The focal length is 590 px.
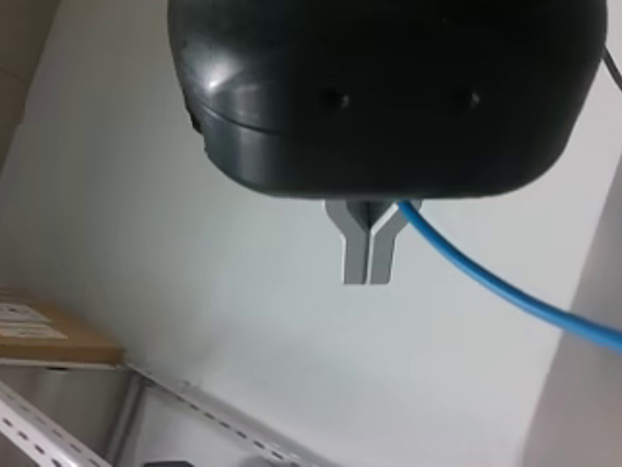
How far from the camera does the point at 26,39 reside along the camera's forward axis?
2.04m

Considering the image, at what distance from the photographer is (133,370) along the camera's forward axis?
4.662ft

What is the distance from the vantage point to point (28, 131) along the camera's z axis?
2026mm

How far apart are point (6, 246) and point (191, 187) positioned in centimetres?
82.3

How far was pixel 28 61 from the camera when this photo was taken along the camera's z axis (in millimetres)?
2061

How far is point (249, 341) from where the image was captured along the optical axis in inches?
50.11

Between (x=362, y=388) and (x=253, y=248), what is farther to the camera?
(x=253, y=248)

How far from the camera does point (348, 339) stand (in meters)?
1.14

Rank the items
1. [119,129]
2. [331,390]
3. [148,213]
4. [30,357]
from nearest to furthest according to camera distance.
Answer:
[331,390]
[30,357]
[148,213]
[119,129]

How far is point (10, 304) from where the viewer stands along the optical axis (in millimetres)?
1555

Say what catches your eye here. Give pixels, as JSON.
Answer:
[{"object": "cable", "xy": [521, 296]}]

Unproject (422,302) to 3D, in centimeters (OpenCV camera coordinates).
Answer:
(20.4, 12.6, 107.2)

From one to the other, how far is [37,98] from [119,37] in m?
0.42

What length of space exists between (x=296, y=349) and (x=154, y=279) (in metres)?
0.48

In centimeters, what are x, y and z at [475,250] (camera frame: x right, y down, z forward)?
(29.4, 3.0, 105.1)

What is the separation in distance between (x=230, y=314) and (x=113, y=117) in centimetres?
78.9

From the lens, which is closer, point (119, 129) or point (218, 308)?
point (218, 308)

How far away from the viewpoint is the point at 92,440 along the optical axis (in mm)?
1389
